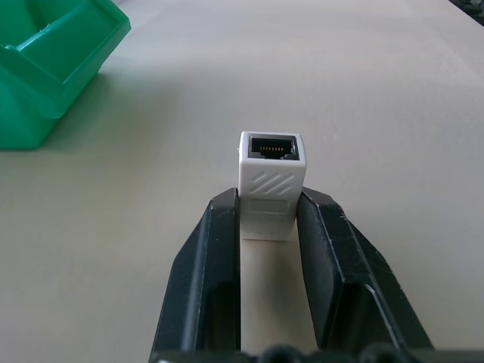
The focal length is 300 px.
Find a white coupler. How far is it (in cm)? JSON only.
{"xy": [269, 181], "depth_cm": 8.9}
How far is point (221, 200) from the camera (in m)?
0.085
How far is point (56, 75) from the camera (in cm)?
13.6
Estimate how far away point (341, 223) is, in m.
0.071
